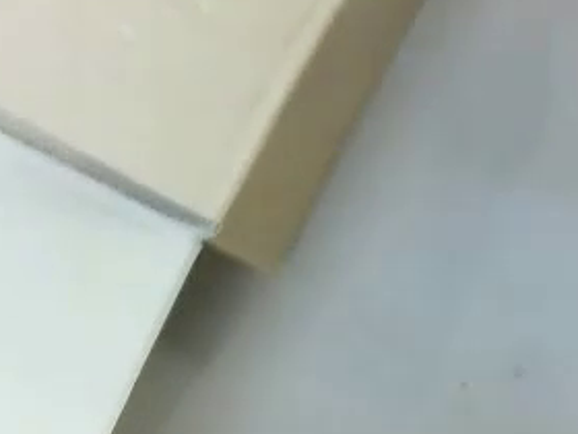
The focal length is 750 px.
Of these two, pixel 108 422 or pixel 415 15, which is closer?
pixel 108 422

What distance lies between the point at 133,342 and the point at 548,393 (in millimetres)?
184

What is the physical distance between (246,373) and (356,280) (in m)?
0.068

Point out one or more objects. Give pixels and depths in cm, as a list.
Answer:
- box (186, 17): 25.4 cm

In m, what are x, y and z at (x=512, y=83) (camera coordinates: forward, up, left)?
(0.344, 0.065, -0.106)

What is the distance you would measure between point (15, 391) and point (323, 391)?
141 mm

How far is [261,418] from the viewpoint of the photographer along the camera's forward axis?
0.342 m

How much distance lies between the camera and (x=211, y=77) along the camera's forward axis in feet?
0.832

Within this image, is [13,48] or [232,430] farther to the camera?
[232,430]

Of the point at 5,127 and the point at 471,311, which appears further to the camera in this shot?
the point at 471,311

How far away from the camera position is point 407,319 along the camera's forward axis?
0.335 m

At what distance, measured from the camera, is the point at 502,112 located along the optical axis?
34.2 centimetres

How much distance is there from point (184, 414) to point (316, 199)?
121 millimetres

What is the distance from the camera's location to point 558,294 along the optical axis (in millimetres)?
322

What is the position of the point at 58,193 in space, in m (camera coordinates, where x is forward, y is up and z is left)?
(0.272, 0.010, 0.086)

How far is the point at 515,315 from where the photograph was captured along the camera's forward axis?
12.77 inches

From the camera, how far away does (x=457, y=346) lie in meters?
0.328

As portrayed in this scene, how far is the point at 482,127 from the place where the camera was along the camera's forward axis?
1.126 feet
